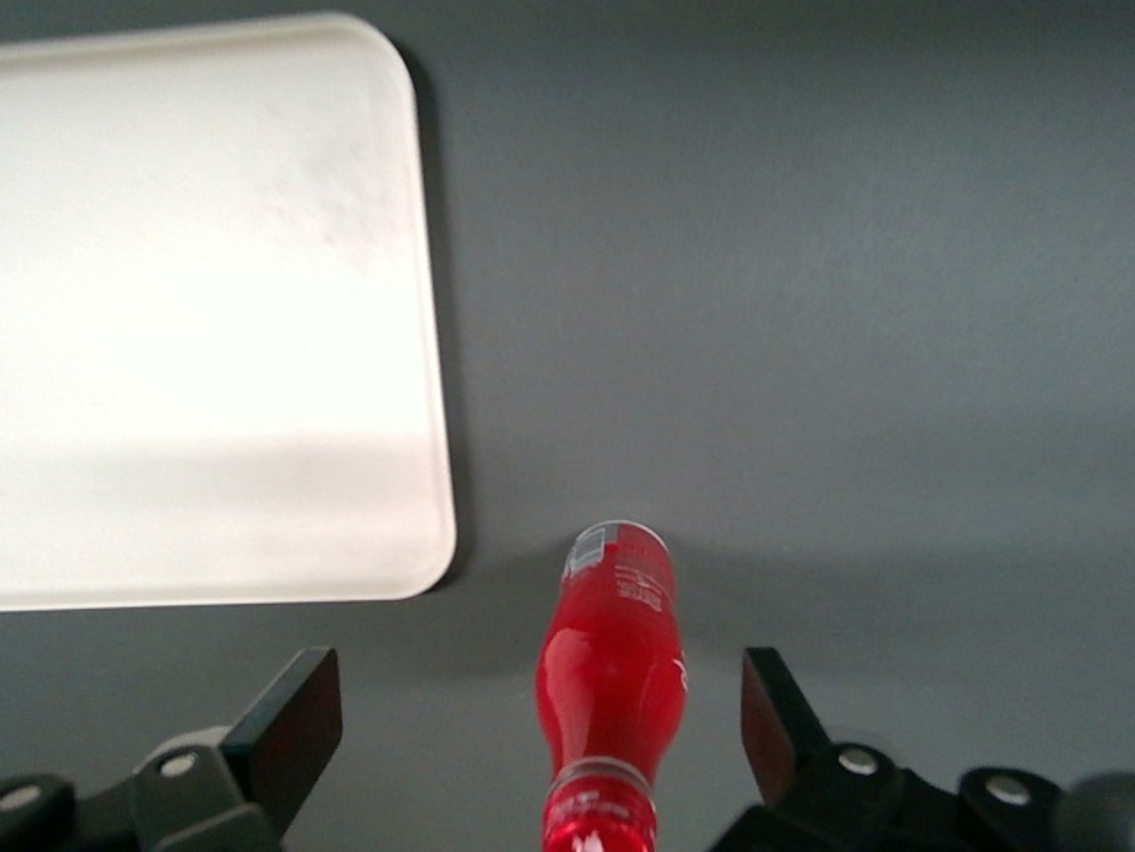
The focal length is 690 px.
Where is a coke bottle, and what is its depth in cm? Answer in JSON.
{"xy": [612, 666], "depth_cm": 20.2}
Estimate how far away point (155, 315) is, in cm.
32.5
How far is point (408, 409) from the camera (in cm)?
32.5
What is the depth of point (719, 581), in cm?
33.0
